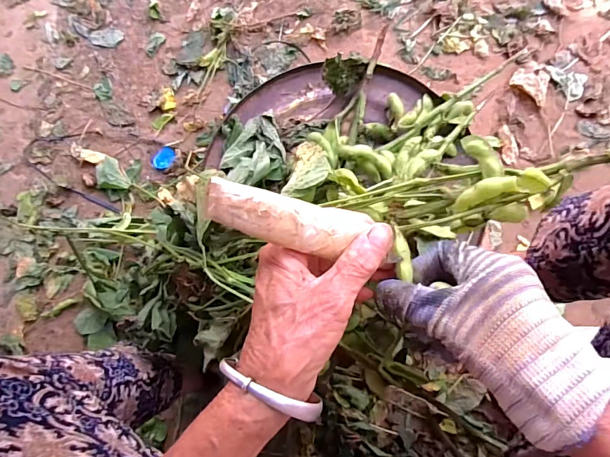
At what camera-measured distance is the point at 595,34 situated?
29.38 inches

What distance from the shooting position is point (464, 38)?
2.467 ft

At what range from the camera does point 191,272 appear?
36.5cm

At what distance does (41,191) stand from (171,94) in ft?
1.066

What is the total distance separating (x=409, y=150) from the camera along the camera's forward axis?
0.356 metres

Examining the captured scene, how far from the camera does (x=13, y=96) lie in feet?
2.574

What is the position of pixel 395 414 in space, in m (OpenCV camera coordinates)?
(0.144, 0.302, 0.649)

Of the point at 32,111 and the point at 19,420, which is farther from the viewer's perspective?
the point at 32,111

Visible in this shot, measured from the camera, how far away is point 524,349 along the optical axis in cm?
22.3

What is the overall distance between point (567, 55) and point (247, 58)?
1.911 ft

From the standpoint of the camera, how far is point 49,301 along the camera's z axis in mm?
719

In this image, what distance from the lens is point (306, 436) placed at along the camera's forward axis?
647 millimetres

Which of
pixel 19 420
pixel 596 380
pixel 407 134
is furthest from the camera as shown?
pixel 407 134

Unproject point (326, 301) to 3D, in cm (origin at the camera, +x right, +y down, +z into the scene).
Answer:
(1.1, 4.0, 21.3)

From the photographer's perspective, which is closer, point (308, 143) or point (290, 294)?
point (290, 294)

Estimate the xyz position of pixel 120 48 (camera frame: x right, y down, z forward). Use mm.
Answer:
(-386, -376, 795)

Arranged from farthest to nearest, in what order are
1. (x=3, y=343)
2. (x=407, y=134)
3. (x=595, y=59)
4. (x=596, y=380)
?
1. (x=595, y=59)
2. (x=3, y=343)
3. (x=407, y=134)
4. (x=596, y=380)

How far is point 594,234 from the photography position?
0.341 metres

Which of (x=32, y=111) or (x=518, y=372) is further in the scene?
(x=32, y=111)

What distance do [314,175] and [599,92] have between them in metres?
0.664

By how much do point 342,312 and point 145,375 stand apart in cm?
30.5

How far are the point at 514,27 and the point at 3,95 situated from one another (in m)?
1.024

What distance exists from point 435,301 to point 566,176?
4.38 inches
